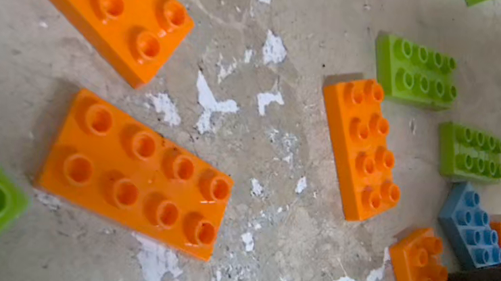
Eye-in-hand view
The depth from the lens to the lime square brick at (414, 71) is 26.1 centimeters.
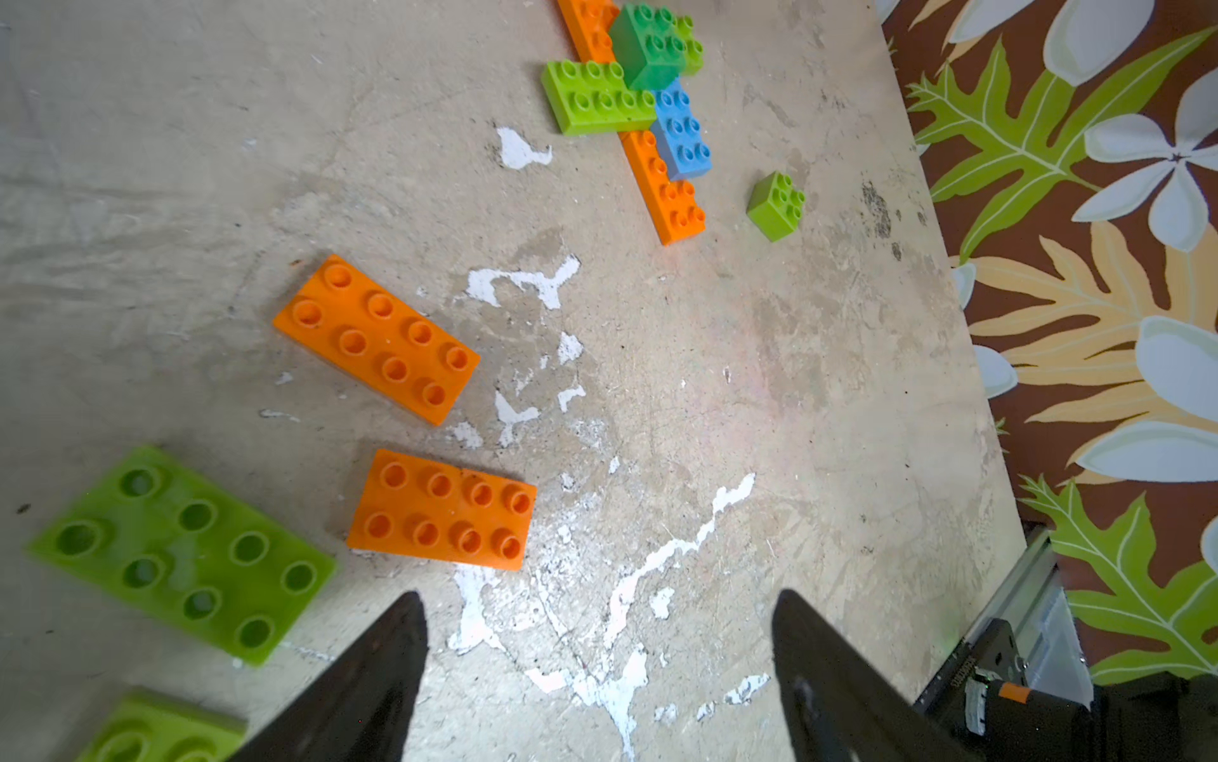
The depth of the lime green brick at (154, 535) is 11.8 centimeters.
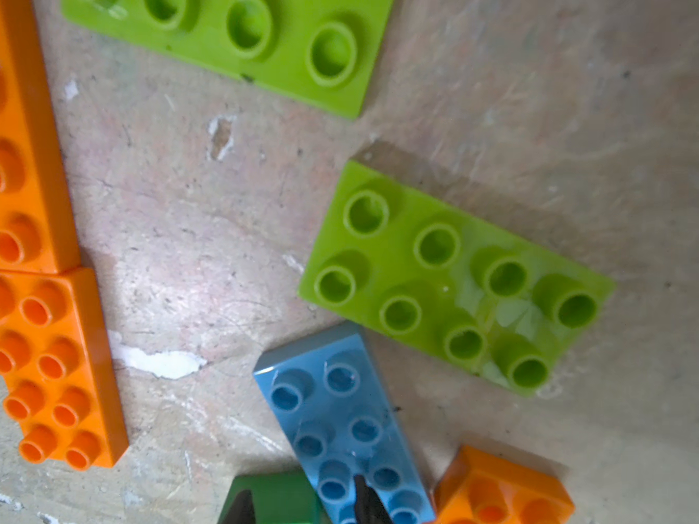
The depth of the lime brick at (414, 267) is 8.0 centimeters.
